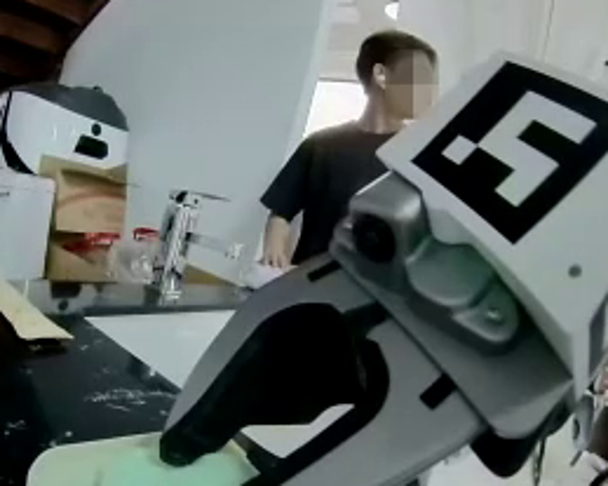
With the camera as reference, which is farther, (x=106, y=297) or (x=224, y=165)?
(x=224, y=165)

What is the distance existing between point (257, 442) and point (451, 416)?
0.581 feet

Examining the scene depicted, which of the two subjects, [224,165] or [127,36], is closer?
[224,165]

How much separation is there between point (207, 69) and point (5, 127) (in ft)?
2.85

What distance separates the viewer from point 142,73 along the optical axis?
1.57 m

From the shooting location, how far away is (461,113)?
13.3 centimetres

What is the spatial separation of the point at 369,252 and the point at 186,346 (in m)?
0.30

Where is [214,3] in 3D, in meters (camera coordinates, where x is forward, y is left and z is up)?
(1.449, 0.301, 1.059)

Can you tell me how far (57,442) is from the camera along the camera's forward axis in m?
0.14

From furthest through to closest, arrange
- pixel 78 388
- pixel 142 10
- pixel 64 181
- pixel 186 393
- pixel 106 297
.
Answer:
pixel 142 10 > pixel 64 181 > pixel 106 297 > pixel 78 388 > pixel 186 393

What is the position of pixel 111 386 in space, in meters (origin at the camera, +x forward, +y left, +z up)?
(0.217, 0.136, -0.104)

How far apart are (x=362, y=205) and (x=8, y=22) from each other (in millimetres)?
2375

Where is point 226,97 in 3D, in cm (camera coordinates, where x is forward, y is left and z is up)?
(141.4, 27.7, 59.2)

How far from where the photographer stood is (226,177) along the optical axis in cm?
139.6

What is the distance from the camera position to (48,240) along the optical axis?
96.7 centimetres

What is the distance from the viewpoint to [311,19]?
1.33m

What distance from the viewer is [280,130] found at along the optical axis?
1.34 metres

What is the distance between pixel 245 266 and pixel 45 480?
1.26m

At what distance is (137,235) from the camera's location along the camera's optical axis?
1.34 metres

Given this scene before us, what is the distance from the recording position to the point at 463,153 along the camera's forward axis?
123 mm

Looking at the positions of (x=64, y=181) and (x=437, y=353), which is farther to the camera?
(x=64, y=181)

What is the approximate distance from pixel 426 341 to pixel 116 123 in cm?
161.6

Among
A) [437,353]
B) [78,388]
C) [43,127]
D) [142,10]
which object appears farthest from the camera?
[142,10]
